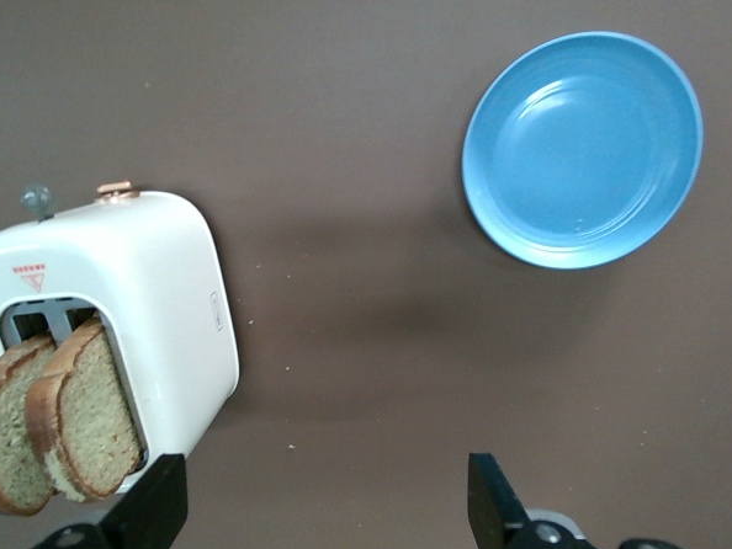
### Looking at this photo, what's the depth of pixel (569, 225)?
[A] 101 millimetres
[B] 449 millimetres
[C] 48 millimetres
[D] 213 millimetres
B

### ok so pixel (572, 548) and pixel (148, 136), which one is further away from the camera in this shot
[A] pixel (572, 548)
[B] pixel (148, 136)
B

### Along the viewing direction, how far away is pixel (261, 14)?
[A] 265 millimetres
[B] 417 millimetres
B

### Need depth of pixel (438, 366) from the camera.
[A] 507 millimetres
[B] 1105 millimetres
A

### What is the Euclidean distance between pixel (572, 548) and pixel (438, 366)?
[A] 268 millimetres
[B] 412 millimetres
B

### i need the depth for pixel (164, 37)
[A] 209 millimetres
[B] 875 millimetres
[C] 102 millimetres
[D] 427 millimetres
D

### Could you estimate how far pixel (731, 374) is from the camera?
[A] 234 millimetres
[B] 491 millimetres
B

